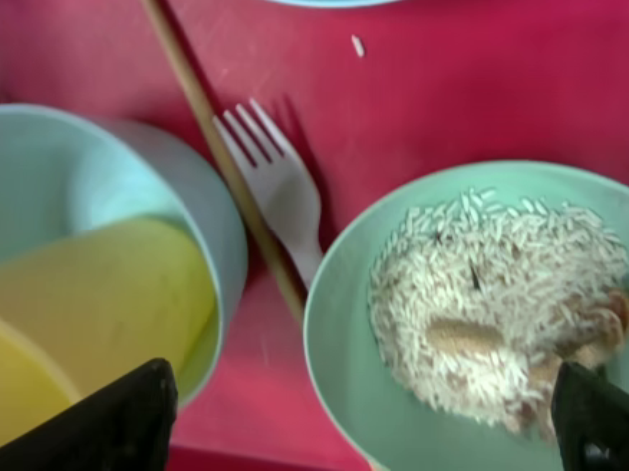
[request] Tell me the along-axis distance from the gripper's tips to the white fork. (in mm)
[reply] 92 millimetres.
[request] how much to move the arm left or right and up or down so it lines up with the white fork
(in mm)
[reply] Left 30 millimetres, up 0 millimetres.
